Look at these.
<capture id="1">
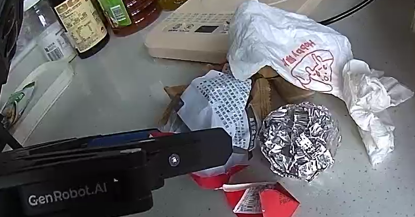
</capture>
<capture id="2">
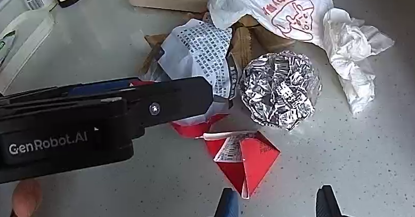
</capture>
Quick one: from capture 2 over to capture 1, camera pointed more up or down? up
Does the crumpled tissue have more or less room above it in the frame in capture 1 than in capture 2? more
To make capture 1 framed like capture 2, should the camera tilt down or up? down
